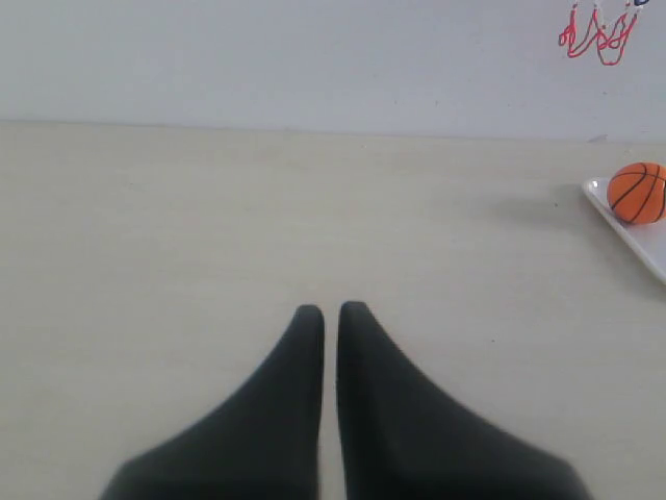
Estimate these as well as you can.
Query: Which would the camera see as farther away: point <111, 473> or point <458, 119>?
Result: point <458, 119>
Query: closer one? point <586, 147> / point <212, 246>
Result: point <212, 246>
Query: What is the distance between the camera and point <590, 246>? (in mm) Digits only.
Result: 485
